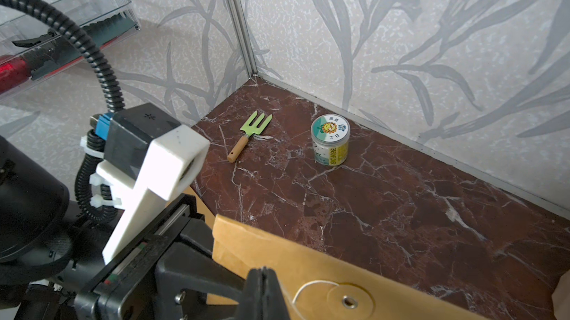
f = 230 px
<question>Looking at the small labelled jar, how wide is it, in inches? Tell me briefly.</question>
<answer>Maybe 3.0 inches.</answer>
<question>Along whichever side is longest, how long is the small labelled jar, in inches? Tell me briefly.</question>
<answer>That's around 4.4 inches.</answer>
